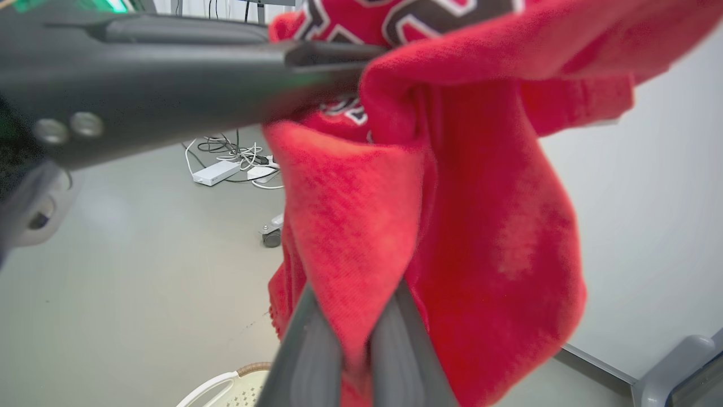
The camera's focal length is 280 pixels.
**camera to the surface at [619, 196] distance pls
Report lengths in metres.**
0.453 metres, roughly.

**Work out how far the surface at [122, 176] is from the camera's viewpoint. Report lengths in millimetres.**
Estimated at 1122 millimetres.

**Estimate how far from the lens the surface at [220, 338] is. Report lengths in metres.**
Roughly 0.598 metres from the viewpoint.

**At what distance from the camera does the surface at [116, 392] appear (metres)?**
The depth is 0.482 metres.

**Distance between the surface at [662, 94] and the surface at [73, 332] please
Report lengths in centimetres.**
That's roughly 117.4 centimetres.

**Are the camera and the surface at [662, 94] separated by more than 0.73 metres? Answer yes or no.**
No

